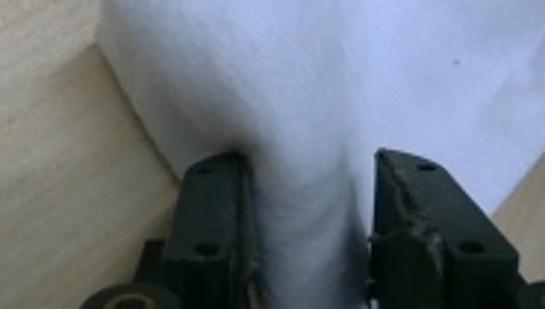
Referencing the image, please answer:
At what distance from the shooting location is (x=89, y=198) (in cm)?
10.8

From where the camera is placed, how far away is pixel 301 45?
93 millimetres

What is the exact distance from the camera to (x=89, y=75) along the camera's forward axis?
112mm

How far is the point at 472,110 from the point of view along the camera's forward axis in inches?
5.86

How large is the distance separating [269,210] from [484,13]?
87 mm

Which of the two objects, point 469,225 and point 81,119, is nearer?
point 469,225

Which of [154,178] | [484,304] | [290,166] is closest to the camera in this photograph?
[484,304]

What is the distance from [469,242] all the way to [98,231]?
6.2 cm

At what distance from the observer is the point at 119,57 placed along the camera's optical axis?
0.351 feet

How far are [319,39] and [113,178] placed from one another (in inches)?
1.71

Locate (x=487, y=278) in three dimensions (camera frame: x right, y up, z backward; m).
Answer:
(0.024, -0.014, -0.072)

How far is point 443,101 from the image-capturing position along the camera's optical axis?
14.1 centimetres

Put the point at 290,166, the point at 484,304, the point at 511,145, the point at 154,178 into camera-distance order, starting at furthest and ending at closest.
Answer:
1. the point at 511,145
2. the point at 154,178
3. the point at 290,166
4. the point at 484,304

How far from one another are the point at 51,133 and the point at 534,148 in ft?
0.364

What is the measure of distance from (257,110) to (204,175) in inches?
0.46

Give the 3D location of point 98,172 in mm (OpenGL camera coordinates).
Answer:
(-30, -3, -110)

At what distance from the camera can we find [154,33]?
0.087 metres

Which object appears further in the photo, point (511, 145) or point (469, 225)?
point (511, 145)

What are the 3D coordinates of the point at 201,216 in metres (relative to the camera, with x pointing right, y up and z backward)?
(-0.009, -0.008, -0.079)

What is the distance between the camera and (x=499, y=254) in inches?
2.85

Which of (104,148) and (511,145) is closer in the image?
(104,148)

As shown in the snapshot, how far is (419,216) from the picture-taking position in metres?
0.082
